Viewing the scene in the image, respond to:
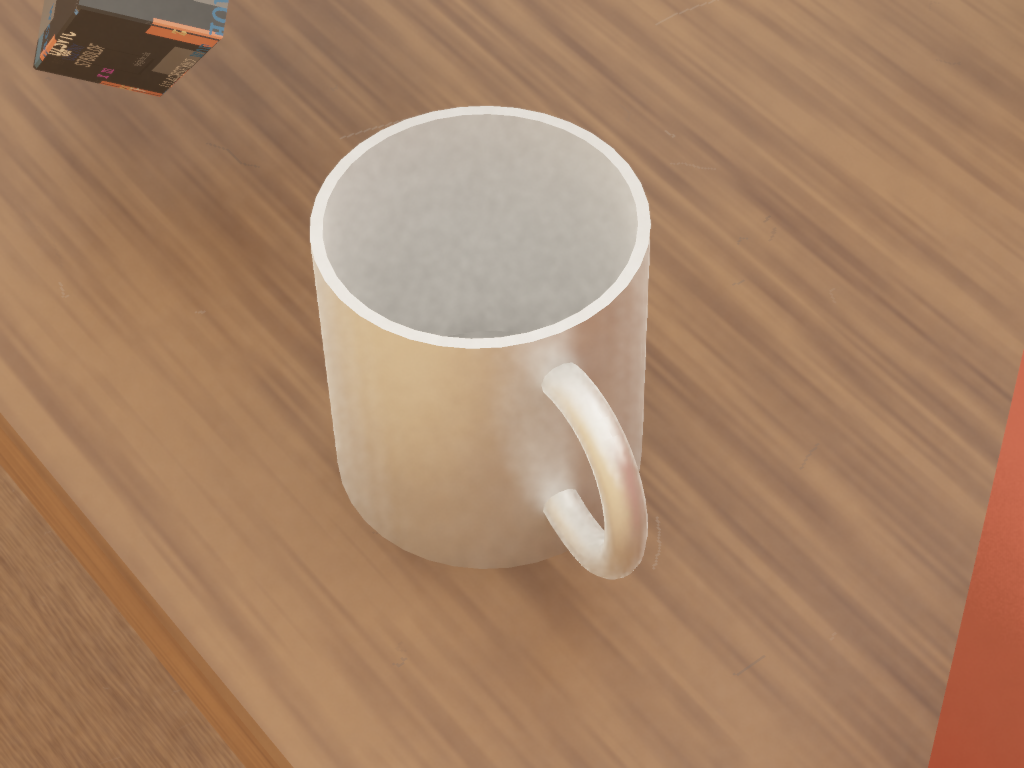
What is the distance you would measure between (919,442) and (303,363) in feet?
0.552

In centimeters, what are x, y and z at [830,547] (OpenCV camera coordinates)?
(8.1, 4.2, 57.7)

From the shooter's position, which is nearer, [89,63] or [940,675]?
[940,675]

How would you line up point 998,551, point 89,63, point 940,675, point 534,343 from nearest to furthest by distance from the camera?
point 998,551 → point 534,343 → point 940,675 → point 89,63

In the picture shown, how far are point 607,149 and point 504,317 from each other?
8.0 cm

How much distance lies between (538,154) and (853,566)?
131 mm

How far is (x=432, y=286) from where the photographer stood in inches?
23.78

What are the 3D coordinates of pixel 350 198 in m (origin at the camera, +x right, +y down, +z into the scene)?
(-0.040, -0.046, 0.557)

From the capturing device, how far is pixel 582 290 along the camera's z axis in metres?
0.596

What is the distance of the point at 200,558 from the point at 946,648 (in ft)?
0.621

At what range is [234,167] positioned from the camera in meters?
0.672

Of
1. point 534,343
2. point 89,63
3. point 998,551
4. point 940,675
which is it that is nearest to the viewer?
point 998,551

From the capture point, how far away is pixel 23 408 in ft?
2.009

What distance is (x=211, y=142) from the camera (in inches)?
26.76

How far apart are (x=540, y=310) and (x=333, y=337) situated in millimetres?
89

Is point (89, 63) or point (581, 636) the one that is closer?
point (581, 636)

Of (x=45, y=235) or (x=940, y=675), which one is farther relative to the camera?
(x=45, y=235)

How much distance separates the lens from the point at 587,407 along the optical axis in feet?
1.678

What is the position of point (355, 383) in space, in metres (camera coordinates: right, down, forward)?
(-0.037, 0.000, 0.541)

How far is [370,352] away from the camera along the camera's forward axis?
1.723ft

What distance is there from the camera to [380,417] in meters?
0.542

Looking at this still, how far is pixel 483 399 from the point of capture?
0.524 metres

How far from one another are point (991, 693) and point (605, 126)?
327 mm
